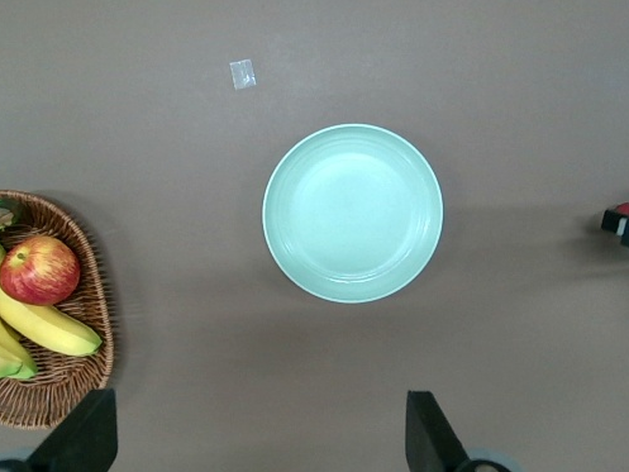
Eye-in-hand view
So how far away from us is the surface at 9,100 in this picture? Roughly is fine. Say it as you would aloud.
twenty-one inches
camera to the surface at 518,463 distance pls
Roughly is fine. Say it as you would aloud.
twenty-four inches
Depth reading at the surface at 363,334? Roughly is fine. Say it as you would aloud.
twenty-three inches
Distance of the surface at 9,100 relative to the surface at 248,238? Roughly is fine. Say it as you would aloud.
twelve inches
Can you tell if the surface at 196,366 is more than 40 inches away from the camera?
no
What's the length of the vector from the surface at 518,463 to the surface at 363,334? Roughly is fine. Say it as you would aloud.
ten inches
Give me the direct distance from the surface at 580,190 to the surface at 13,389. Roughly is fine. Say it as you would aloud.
twenty-eight inches
